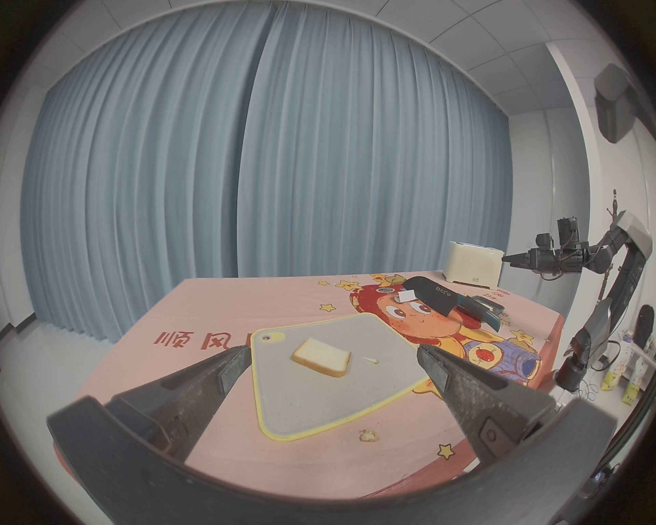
depth to the surface at (262, 172) ... 93 centimeters
the surface at (412, 346) camera depth ... 28 centimeters
range to the surface at (443, 216) ... 138 centimeters
estimated 3D distance, the surface at (312, 292) to the surface at (224, 183) ... 82 centimeters
